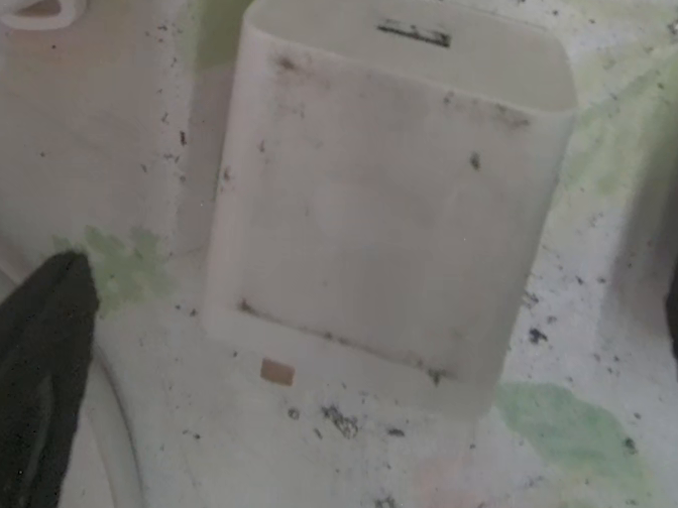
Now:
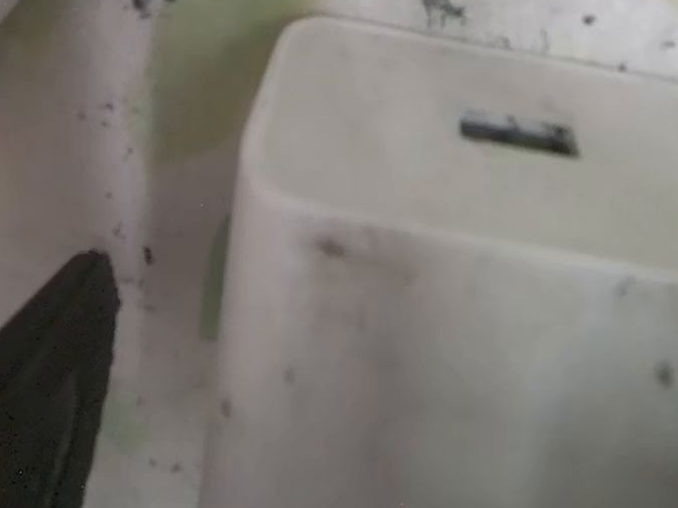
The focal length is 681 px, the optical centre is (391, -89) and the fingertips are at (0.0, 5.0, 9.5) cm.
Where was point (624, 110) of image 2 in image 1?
[488, 33]
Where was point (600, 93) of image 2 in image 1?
[476, 23]
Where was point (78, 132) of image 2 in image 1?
[143, 45]
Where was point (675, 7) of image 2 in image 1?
out of view
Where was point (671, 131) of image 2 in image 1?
[518, 46]
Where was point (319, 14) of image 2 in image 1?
out of view
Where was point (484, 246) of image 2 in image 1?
[370, 67]
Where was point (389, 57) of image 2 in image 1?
out of view
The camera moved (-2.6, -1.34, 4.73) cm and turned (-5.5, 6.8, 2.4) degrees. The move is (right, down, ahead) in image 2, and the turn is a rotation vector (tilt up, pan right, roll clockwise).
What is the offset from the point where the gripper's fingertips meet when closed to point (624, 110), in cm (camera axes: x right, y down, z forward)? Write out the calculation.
Match in image 1: (488, 33)
Lens distortion: small
Without the rotation = (488, 33) rotated by (5.5, -6.8, -2.4) degrees = (409, -37)
Parallax in x = 409 - 624 = -215 px
Pixels from centre = 409 - 391 = 18 px
Depth = (focal length * move right - pixels from centre * move ahead) / parallax = (681 * (-2.6) - 18 * 4.73) / (-215) = (-1770.6 - 85.14) / (-215) = -1855.74 / (-215) = 8.6 cm
Right of the camera = (x - centre x) * depth / focal length = (624 - 391) * 8.6 / 681 = 2.9 cm
Down from the camera = (y - centre y) * depth / focal length = (110 - (-89)) * 8.6 / 681 = 2.5 cm
Offset = (right, down, depth) - fingertips = (2.9, 2.5, 8.6) - (0.0, 5.0, 9.5) = (2.9, -2.5, -0.9) cm
Would closing now pinch that exact spot? no
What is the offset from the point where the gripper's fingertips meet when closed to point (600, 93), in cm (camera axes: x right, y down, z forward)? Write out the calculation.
Match in image 1: (476, 23)
Lens distortion: small
Without the rotation = (476, 23) rotated by (5.5, -6.8, -2.4) degrees = (397, -46)
Parallax in x = 397 - 600 = -203 px
Pixels from centre = 397 - 391 = 6 px
Depth = (focal length * move right - pixels from centre * move ahead) / parallax = (681 * (-2.6) - 6 * 4.73) / (-203) = (-1770.6 - 28.38) / (-203) = -1798.98 / (-203) = 8.9 cm
Right of the camera ~ 2.7 cm
Down from the camera ~ 2.2 cm
Offset = (right, down, depth) - fingertips = (2.7, 2.2, 8.9) - (0.0, 5.0, 9.5) = (2.7, -2.8, -0.6) cm
Would closing now pinch that exact spot? no
